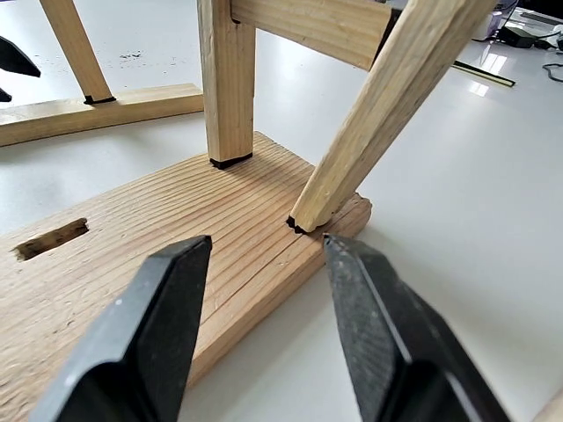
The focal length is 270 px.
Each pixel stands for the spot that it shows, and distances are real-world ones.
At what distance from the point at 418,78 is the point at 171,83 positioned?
346mm

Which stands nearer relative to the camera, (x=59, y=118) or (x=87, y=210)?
(x=87, y=210)

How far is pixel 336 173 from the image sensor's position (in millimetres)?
140

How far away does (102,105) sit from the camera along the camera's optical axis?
27.0 centimetres

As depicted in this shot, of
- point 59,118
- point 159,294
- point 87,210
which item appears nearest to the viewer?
point 159,294

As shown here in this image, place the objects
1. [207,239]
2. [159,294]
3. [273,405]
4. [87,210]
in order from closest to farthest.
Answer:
[159,294] → [207,239] → [273,405] → [87,210]

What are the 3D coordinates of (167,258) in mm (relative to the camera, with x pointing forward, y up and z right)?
(76, -9, -31)

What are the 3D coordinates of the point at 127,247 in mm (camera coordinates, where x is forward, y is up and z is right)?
(156, -12, -87)

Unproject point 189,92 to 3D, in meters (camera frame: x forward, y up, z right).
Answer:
(0.310, 0.155, -0.101)

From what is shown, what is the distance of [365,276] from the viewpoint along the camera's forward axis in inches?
2.70

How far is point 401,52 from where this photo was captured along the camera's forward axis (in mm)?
101

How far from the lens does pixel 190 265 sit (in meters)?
0.082

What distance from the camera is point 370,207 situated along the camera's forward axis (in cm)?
20.1

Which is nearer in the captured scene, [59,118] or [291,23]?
[291,23]

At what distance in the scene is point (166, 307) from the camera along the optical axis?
0.215 feet

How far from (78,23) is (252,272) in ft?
0.884

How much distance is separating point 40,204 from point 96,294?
119 millimetres

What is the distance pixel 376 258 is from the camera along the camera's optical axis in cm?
7.5

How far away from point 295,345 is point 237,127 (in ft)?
0.519

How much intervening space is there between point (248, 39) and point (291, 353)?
19.8cm

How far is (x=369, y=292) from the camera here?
0.065 meters

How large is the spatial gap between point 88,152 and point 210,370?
0.749 ft

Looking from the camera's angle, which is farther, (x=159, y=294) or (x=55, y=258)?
(x=55, y=258)
